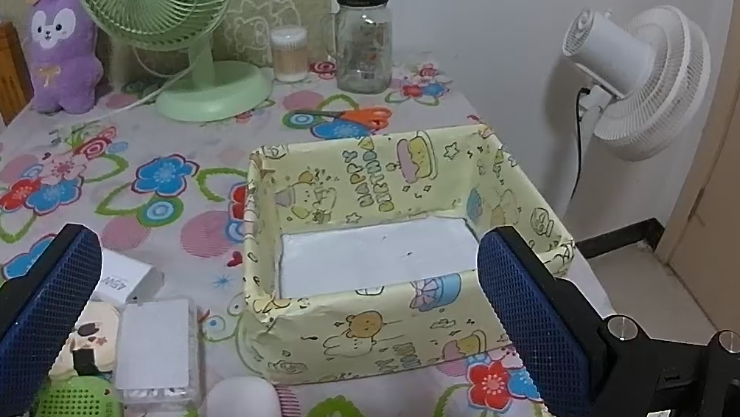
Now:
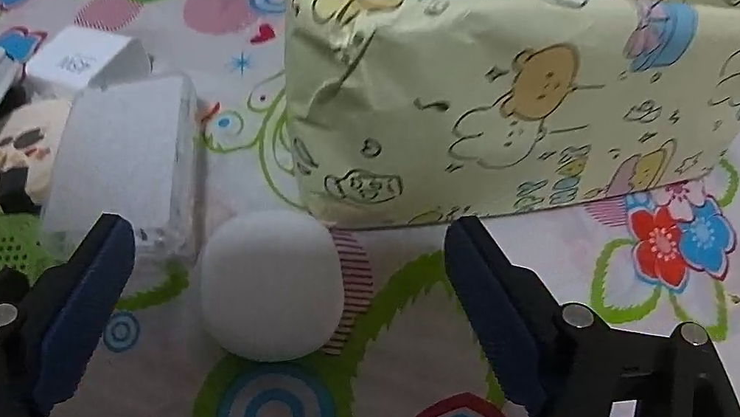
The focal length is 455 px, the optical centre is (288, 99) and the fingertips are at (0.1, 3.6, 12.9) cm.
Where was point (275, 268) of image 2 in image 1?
[245, 406]
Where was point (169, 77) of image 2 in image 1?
[180, 299]
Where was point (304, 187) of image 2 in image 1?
[259, 365]
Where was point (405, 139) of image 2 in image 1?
[300, 350]
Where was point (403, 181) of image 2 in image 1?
[306, 365]
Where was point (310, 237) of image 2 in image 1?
[262, 392]
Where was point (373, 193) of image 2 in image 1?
[292, 370]
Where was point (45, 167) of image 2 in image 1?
[106, 351]
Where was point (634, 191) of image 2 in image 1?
[469, 355]
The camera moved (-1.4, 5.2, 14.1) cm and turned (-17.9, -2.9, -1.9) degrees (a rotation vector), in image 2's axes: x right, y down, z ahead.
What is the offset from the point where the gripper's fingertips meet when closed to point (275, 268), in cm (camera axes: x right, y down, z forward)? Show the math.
In image 1: (245, 406)
Lens distortion: too large to triangulate
Estimated depth ~ 14.1 cm
Right of the camera ~ -0.4 cm
Down from the camera ~ 5.5 cm
Offset = (right, down, depth) - fingertips = (-0.4, 5.5, 14.1) - (0.1, 3.6, 12.9) = (-0.5, 1.9, 1.2) cm
Is that point where the fingertips would close? no
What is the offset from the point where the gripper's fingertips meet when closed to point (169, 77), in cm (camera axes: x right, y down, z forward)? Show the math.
In image 1: (180, 299)
Lens distortion: too large to triangulate
Estimated depth ~ 19.2 cm
Right of the camera ~ -5.2 cm
Down from the camera ~ -0.9 cm
Offset = (right, down, depth) - fingertips = (-5.2, -0.9, 19.2) - (0.1, 3.6, 12.9) = (-5.3, -4.5, 6.3) cm
Is that point where the fingertips would close? no
